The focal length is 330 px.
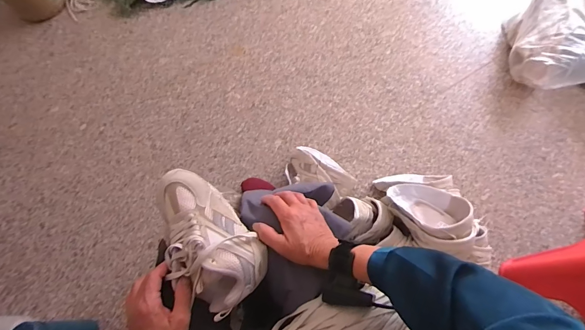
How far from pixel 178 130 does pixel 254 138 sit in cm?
25.5

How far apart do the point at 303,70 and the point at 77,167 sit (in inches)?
31.85

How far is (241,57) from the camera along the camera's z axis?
1205mm

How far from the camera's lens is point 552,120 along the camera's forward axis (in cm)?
101.7

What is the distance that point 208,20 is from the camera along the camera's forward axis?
128.2 cm

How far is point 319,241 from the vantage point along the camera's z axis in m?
0.461

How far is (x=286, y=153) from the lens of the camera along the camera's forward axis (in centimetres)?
106.1

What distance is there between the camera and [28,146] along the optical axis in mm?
1124

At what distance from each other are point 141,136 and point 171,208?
696mm

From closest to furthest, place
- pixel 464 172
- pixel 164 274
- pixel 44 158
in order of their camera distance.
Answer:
pixel 164 274, pixel 464 172, pixel 44 158

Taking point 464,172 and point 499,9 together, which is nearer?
point 464,172

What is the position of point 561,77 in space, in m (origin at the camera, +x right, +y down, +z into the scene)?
(0.836, -0.270, 0.968)

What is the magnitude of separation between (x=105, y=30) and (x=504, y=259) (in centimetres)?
153.4

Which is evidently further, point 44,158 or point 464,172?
point 44,158

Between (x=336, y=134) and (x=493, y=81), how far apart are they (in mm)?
578

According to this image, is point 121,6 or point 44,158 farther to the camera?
point 121,6

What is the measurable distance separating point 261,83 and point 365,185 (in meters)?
0.509

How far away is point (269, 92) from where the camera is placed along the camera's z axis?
1.149 metres

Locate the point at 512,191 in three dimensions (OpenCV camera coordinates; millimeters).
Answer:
(665, 81, 937)

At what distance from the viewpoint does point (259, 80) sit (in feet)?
3.822

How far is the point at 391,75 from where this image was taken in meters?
1.136

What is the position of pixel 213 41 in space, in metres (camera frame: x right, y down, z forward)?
(-0.285, -0.453, 1.236)

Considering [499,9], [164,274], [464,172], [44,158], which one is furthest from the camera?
[499,9]
